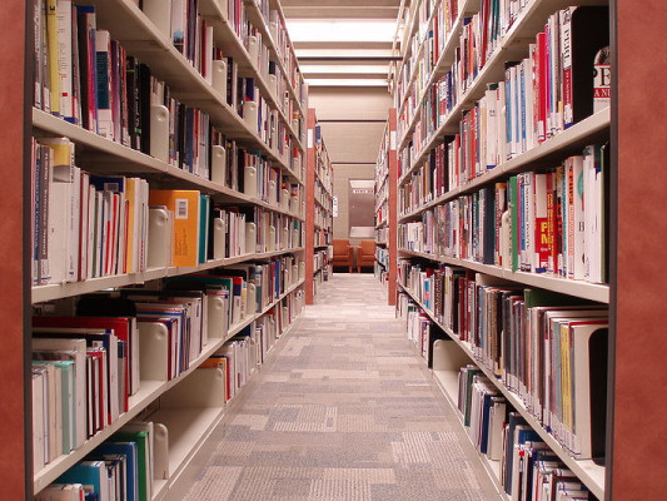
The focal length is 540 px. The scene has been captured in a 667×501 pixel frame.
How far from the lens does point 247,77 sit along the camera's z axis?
314 centimetres

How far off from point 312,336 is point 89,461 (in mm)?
3498

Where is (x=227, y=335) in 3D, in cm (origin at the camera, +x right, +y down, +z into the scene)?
(-49, 39, 247)

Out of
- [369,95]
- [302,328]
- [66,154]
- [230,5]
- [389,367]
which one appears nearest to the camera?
[66,154]

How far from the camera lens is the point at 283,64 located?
4190 mm

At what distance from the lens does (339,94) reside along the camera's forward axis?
12663 millimetres

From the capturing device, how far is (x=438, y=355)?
314 centimetres

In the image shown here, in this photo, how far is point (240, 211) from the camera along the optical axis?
3.11 metres

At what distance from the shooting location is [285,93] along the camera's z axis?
4467 millimetres

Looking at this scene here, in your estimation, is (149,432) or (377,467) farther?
(377,467)

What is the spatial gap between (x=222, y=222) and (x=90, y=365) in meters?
1.18

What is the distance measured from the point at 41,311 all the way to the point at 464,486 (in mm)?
1551

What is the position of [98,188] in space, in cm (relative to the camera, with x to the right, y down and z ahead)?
(-60, -16, 137)

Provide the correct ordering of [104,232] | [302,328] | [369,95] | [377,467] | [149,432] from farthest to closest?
1. [369,95]
2. [302,328]
3. [377,467]
4. [149,432]
5. [104,232]

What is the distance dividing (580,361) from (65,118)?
119 cm

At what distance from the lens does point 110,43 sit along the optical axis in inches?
52.9

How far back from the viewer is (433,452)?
2.21 m

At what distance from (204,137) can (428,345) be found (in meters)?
1.89

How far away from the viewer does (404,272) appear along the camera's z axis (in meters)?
4.94

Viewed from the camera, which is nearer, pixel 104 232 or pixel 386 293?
pixel 104 232

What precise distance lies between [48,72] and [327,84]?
11.9 meters

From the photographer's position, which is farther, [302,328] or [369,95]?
[369,95]

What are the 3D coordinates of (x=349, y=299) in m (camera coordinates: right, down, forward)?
(0.22, 0.68, 7.37)
